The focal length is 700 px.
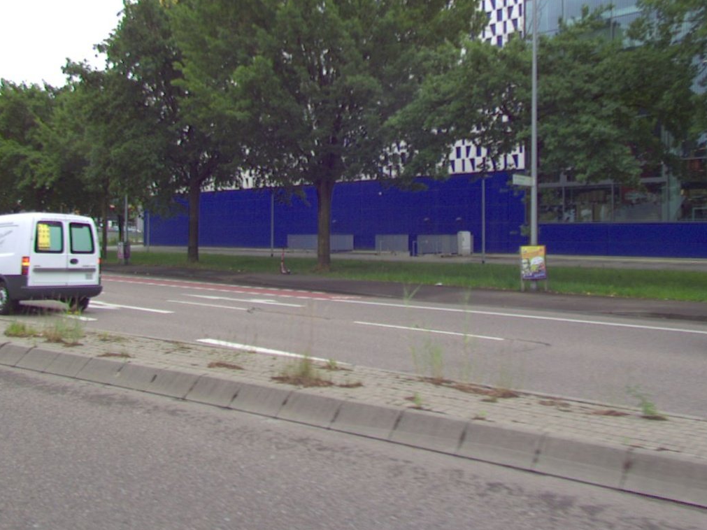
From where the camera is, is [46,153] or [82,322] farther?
[46,153]

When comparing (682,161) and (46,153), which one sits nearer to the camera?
(682,161)

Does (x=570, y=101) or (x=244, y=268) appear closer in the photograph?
(x=570, y=101)

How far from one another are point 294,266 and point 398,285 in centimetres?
1477

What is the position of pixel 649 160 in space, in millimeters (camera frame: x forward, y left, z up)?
(21624, -9117, 3143)

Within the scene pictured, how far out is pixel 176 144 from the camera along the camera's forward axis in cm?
3897

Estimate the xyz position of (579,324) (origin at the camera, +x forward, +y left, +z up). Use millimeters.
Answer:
(12877, -4091, -1044)

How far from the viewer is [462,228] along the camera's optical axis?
42.0 meters

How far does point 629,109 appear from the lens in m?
20.1

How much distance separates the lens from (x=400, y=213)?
45.3 metres

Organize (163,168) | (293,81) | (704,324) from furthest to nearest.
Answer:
(163,168)
(293,81)
(704,324)

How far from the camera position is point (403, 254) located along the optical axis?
4507 cm

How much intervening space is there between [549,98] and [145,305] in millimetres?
12702

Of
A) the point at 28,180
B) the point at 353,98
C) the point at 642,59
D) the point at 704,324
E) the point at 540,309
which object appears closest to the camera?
the point at 704,324

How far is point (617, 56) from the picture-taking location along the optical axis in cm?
1987

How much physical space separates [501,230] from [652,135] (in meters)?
15.9

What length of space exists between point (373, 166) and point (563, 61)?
769 cm

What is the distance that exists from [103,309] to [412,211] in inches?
1308

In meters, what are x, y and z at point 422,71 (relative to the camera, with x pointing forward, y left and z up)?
(25.32, -2.52, 6.92)

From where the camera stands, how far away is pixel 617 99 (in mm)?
23194

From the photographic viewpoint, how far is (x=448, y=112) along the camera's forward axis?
25653 millimetres

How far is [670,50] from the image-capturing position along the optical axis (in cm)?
1880

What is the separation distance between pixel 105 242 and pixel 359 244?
36.2 metres
